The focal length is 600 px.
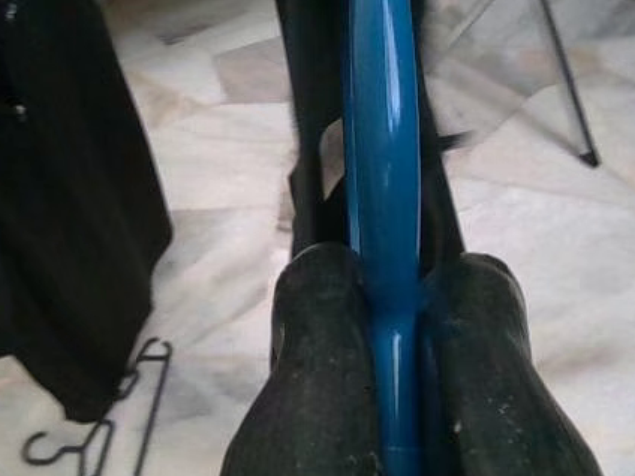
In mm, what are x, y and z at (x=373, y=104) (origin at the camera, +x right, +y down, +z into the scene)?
(8, -19, 86)

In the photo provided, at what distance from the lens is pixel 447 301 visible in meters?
0.081

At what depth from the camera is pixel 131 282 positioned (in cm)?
80.6

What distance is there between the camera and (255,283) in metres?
0.963

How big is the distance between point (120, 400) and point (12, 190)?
1.375 ft

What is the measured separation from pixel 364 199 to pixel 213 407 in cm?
80.3

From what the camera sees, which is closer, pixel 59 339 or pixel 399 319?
pixel 399 319

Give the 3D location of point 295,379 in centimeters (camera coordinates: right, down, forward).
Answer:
(-0.2, 1.6, 6.6)

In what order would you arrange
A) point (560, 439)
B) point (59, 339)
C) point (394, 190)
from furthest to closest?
point (59, 339) → point (394, 190) → point (560, 439)

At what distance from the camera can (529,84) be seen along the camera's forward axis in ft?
4.026

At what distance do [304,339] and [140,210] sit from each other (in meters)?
0.782

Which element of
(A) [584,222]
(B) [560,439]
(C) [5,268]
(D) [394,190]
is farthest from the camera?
(A) [584,222]

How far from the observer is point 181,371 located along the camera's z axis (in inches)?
34.51

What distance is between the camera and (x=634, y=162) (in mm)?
1068

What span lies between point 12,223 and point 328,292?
52.6cm

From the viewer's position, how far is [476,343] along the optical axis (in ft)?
0.231

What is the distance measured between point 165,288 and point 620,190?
79.3 centimetres

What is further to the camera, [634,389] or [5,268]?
[634,389]

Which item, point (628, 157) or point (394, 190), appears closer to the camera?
point (394, 190)

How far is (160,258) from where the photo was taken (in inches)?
37.02

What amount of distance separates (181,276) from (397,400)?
93.7 cm

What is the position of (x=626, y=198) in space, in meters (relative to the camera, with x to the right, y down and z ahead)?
(0.538, -0.068, 1.018)

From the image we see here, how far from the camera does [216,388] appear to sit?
855mm
